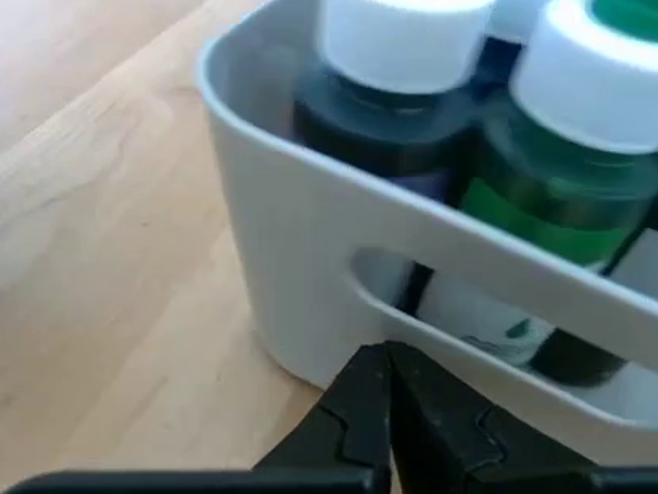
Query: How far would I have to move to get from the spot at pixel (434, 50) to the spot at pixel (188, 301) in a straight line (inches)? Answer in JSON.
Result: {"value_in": 4.3}
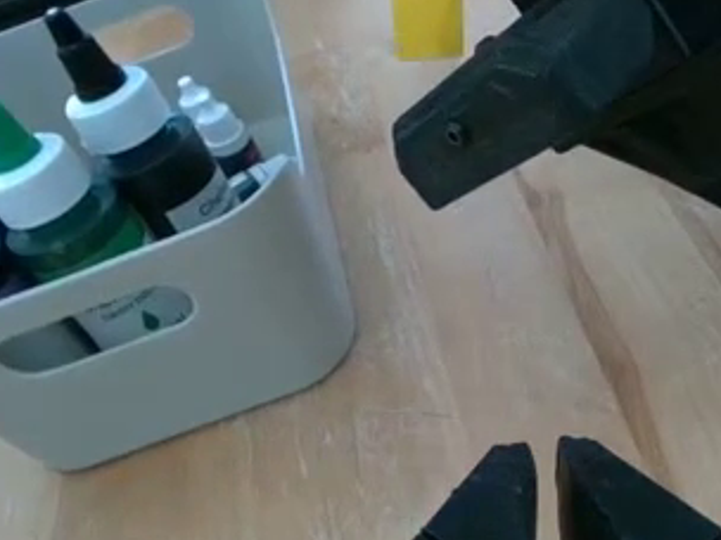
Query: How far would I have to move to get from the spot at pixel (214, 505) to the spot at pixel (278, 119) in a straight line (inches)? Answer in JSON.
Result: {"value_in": 8.1}
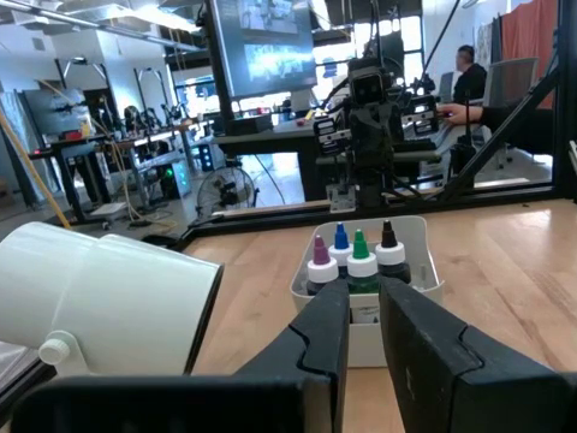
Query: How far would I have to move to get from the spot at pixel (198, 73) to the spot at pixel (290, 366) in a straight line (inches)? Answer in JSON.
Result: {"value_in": 203.6}
